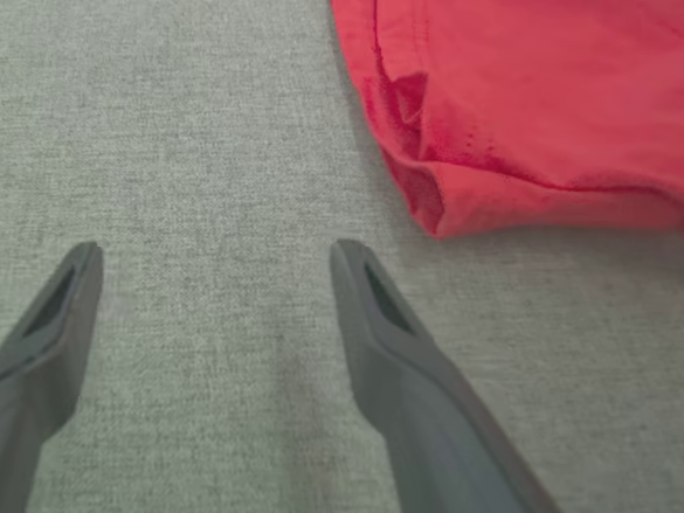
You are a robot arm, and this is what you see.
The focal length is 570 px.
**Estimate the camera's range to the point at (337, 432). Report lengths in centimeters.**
About 13.5 cm.

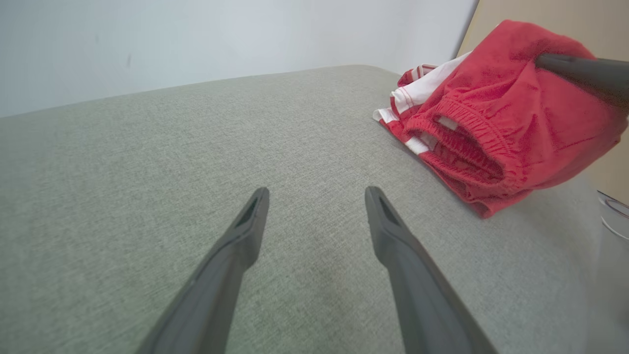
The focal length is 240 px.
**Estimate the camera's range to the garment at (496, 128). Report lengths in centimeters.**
About 18.2 cm.

